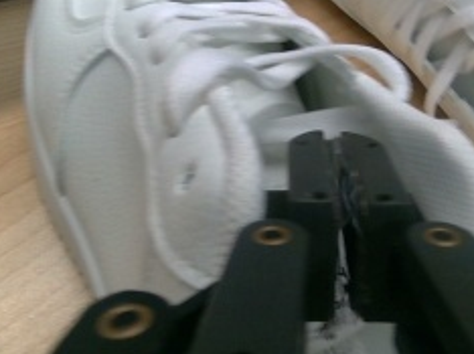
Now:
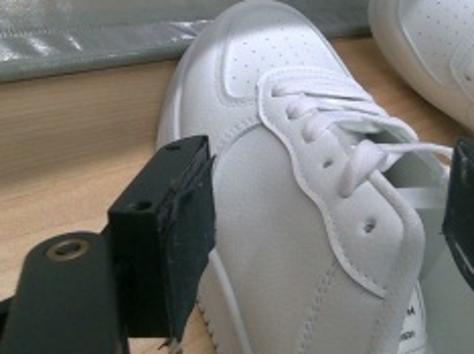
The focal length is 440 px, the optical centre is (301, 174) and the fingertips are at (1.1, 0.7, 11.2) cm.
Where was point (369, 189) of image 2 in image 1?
[203, 119]
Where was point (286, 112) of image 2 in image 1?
[137, 28]
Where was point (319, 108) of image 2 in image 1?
[181, 16]
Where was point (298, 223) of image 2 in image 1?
[136, 179]
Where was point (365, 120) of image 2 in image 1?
[253, 24]
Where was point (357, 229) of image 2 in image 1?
[174, 185]
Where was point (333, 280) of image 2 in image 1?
[155, 267]
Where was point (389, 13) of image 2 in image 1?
out of view
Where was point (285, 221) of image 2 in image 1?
[129, 176]
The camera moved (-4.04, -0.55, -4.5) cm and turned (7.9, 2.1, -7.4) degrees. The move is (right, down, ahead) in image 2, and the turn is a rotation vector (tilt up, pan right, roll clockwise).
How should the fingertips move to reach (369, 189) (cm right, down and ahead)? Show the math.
In image 1: (203, 119)
Lens distortion: small
With the camera's turn undone = (203, 119) rotated by (-7.9, -2.1, 7.4) degrees = (191, 166)
Shift in x = 191 - 369 = -178 px
Pixels from centre = 191 - 301 = -110 px
Depth = (focal length · move right - pixels from centre · move ahead) / shift = (440 · (-4.04) - (-110) · (-4.5)) / (-178) = (-1777.6 - 495) / (-178) = -2272.6 / (-178) = 12.8 cm
Right of the camera = (x - centre x) · depth / focal length = (369 - 301) · 12.8 / 440 = 2.0 cm
Down from the camera = (y - centre y) · depth / focal length = (189 - 174) · 12.8 / 440 = 0.4 cm
Offset = (right, down, depth) - fingertips = (2.0, 0.4, 12.8) - (1.1, 0.7, 11.2) = (0.9, -0.3, 1.6) cm
Between the fingers? no
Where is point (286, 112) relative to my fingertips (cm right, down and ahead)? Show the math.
In image 1: (137, 28)
Lens distortion: small
With the camera's turn undone = (137, 28) rotated by (-7.9, -2.1, 7.4) degrees = (141, 71)
Shift in x = 141 - 286 = -145 px
Pixels from centre = 141 - 301 = -160 px
Depth = (focal length · move right - pixels from centre · move ahead) / shift = (440 · (-4.04) - (-160) · (-4.5)) / (-145) = (-1777.6 - 720) / (-145) = -2497.6 / (-145) = 17.2 cm
Right of the camera = (x - centre x) · depth / focal length = (286 - 301) · 17.2 / 440 = -0.6 cm
Down from the camera = (y - centre y) · depth / focal length = (112 - 174) · 17.2 / 440 = -2.4 cm
Offset = (right, down, depth) - fingertips = (-0.6, -2.4, 17.2) - (1.1, 0.7, 11.2) = (-1.7, -3.1, 6.0) cm
Between the fingers? no
